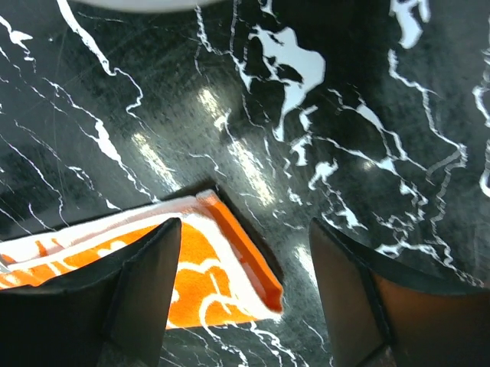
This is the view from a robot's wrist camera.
**Is the gap between the fingertips and the towel at <227, 284> smaller than 20 cm? Reply YES or NO.**
YES.

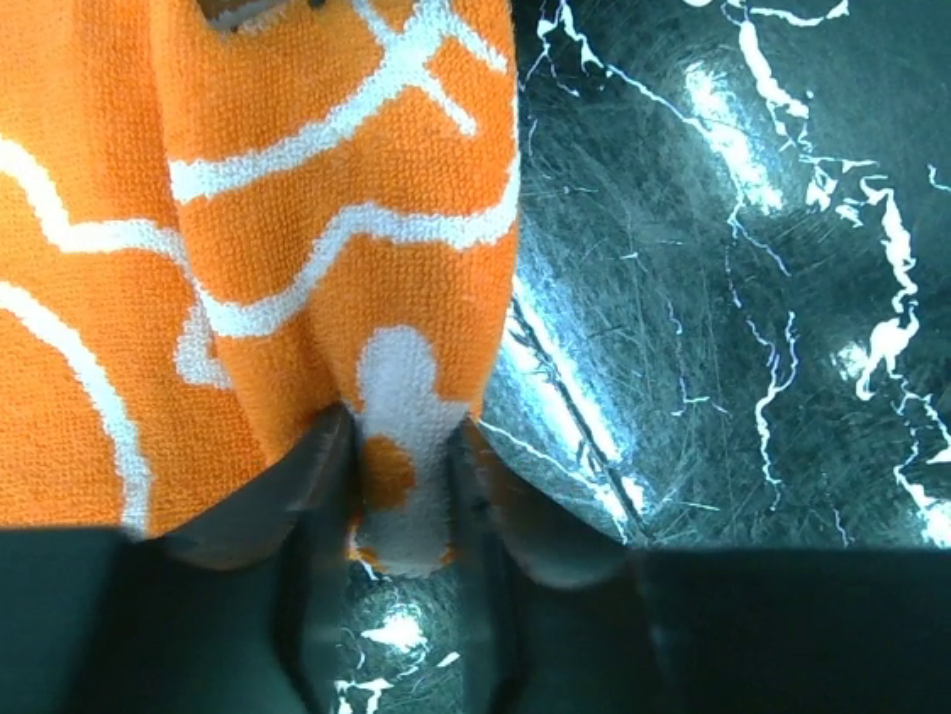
**Is the gap between the fingertips and the orange towel at <158, 236> smaller than 11 cm? Reply YES or NO.**
YES.

